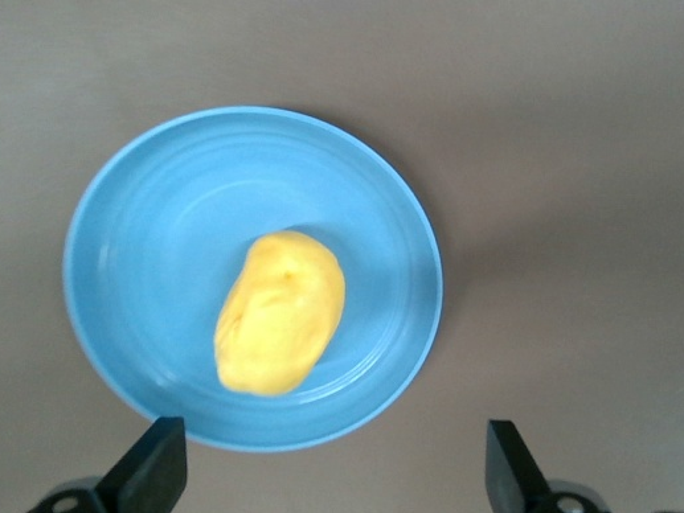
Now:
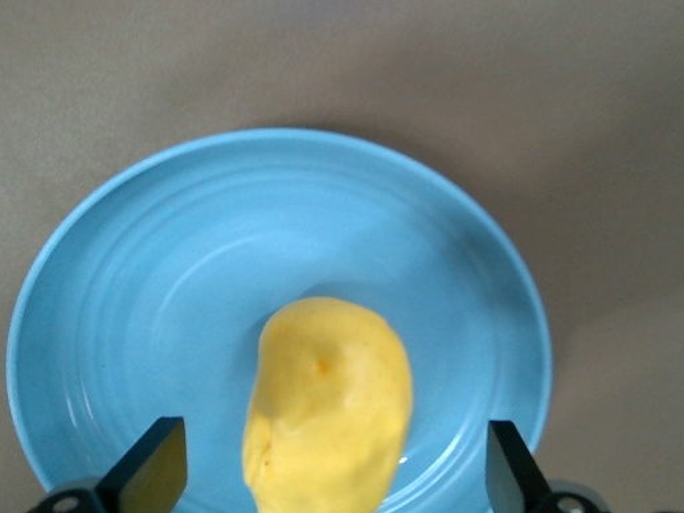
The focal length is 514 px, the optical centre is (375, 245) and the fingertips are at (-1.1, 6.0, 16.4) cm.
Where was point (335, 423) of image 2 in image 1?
[287, 313]
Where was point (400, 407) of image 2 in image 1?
[332, 315]
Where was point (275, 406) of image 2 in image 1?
[250, 293]
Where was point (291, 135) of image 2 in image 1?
[306, 120]
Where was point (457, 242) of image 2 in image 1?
[399, 224]
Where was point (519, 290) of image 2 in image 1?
[432, 274]
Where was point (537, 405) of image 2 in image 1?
[423, 349]
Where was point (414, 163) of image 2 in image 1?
[383, 161]
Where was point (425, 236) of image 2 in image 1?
[379, 213]
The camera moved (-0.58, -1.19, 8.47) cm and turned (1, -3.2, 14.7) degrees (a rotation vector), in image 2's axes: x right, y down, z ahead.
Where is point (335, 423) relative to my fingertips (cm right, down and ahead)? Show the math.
Match in image 1: (287, 313)
Lens distortion: small
With the camera's turn undone = (287, 313) rotated by (-1, 3.2, -14.7) degrees = (337, 338)
Shift in y = 338 - 423 = -85 px
Pixels from centre = 338 - 245 = 93 px
Depth = (focal length * move down - pixels from centre * move ahead) / shift = (514 * (-1.19) - 93 * 8.47) / (-85) = (-611.66 - 787.71) / (-85) = -1399.37 / (-85) = 16.5 cm
Right of the camera = (x - centre x) * depth / focal length = (335 - 375) * 16.5 / 514 = -1.3 cm
Down from the camera = (y - centre y) * depth / focal length = (423 - 245) * 16.5 / 514 = 5.7 cm
From the fingertips = (right, down, depth) - fingertips = (-1.3, 5.7, 16.5) - (-1.1, 6.0, 16.4) = (-0.2, -0.3, 0.1) cm
Would closing now pinch that exact spot? yes
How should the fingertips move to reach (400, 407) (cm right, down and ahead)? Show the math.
Match in image 1: (332, 315)
Lens distortion: small
With the camera's turn undone = (332, 315) rotated by (-1, 3.2, -14.7) degrees = (381, 329)
Shift in y = 329 - 407 = -78 px
Pixels from centre = 329 - 245 = 84 px
Depth = (focal length * move down - pixels from centre * move ahead) / shift = (514 * (-1.19) - 84 * 8.47) / (-78) = (-611.66 - 711.48) / (-78) = -1323.14 / (-78) = 17.0 cm
Right of the camera = (x - centre x) * depth / focal length = (400 - 375) * 17.0 / 514 = 0.8 cm
Down from the camera = (y - centre y) * depth / focal length = (407 - 245) * 17.0 / 514 = 5.4 cm
From the fingertips = (right, down, depth) - fingertips = (0.8, 5.4, 17.0) - (-1.1, 6.0, 16.4) = (1.9, -0.6, 0.6) cm
Would closing now pinch that exact spot? maybe
